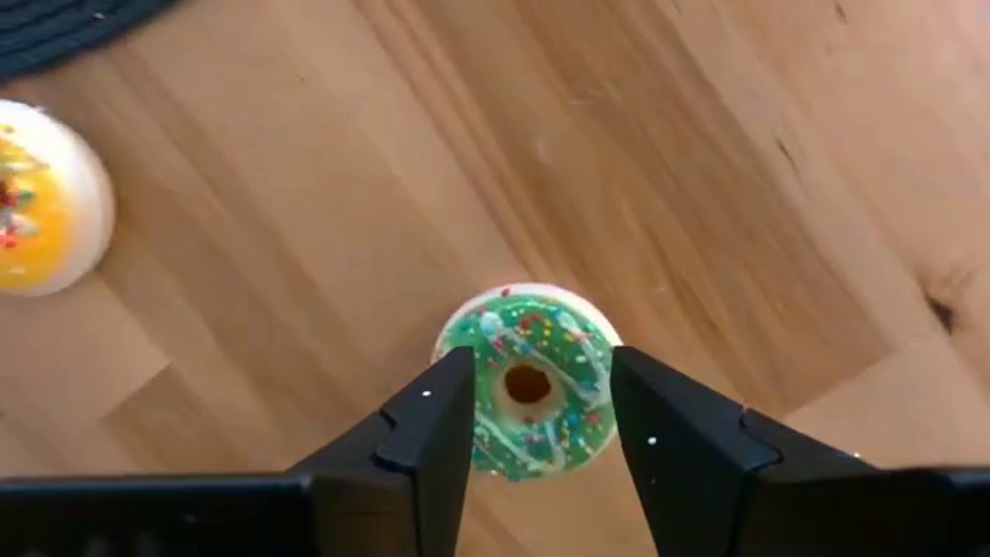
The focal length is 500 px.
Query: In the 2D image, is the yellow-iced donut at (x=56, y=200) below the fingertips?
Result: no
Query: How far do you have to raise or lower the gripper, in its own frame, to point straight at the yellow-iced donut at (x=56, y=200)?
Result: up: 0.031 m
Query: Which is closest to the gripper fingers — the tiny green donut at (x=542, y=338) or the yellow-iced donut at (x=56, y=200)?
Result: tiny green donut
